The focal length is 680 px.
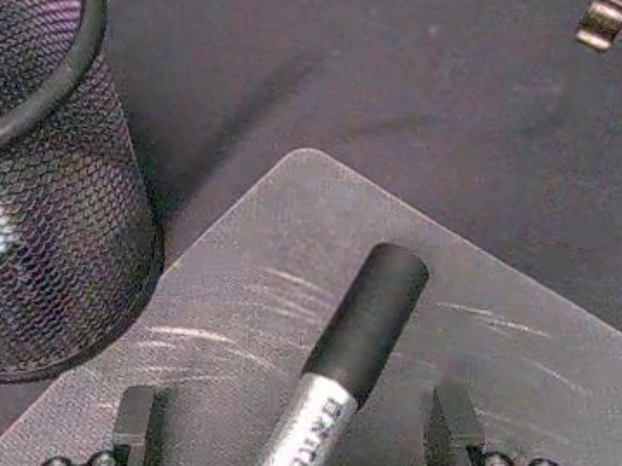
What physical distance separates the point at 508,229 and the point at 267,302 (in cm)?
8.4

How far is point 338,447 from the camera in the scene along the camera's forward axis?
0.19m

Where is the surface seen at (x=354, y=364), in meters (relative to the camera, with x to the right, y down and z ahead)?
(0.011, 0.035, 0.187)

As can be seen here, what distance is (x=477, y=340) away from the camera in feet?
0.69

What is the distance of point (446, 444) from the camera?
0.16 meters

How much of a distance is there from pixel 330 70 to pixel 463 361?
0.405 feet

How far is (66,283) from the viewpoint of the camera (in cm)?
17.0

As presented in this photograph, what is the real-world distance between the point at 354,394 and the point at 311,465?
22 millimetres

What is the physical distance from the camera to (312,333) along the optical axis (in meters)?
0.21

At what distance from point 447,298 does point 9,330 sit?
0.13 metres

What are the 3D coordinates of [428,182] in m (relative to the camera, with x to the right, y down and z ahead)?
(0.040, -0.018, 0.239)

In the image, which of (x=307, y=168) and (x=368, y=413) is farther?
(x=307, y=168)

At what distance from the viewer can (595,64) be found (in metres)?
0.27

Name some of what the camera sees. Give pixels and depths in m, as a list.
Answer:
- pen holder (51, 80): 0.125 m
- marker (328, 385): 0.182 m

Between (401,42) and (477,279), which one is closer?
(477,279)

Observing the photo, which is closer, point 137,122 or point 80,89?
point 80,89

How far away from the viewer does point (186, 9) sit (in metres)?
0.28

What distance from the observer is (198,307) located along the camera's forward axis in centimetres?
21.0
